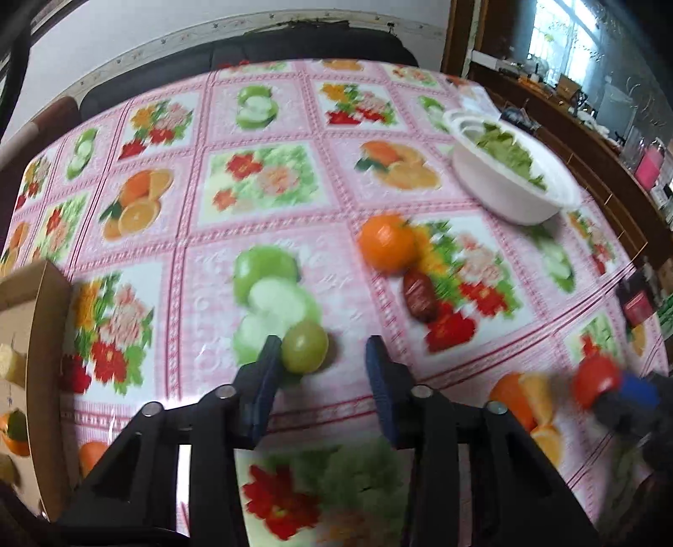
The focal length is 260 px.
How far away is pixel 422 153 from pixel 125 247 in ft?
0.96

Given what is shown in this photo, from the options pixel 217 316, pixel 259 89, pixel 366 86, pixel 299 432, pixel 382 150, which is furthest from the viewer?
pixel 366 86

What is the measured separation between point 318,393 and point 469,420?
0.07m

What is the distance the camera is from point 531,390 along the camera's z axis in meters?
0.11

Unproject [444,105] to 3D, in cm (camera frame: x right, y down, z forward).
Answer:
(18.6, -26.1, 30.2)

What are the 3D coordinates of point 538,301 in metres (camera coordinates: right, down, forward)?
(0.164, 0.019, 0.147)

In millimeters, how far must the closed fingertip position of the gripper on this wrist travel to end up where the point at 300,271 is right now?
47

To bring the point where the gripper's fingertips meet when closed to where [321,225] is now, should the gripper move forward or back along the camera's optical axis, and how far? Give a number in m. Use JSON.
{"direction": "forward", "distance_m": 0.044}

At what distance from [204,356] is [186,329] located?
2.0 cm

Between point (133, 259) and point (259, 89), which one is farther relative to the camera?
point (259, 89)

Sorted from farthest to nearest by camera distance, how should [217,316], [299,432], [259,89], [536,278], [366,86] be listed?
[366,86]
[259,89]
[536,278]
[217,316]
[299,432]

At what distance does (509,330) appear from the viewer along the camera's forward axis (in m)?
0.14

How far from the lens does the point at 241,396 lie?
77 millimetres

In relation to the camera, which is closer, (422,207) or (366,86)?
(422,207)

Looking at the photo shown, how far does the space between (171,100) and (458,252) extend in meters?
0.36

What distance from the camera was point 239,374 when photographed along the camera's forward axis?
0.09 metres

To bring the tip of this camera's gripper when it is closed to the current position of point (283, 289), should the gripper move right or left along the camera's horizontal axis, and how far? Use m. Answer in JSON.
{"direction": "left", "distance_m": 0.023}

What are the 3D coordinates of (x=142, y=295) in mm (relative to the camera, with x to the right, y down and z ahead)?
(-119, 13, 140)

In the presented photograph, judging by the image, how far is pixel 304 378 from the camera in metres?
0.12

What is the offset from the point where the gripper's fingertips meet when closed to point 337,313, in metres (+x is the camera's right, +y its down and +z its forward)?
(0.008, -0.014, 0.011)

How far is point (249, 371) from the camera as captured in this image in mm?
92

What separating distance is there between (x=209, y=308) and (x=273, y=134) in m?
0.19

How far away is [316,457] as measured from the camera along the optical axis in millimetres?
100

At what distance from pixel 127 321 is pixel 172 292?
0.04 m

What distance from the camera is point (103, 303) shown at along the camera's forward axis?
0.14 meters

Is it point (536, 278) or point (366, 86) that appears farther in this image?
point (366, 86)

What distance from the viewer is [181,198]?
18.8 centimetres
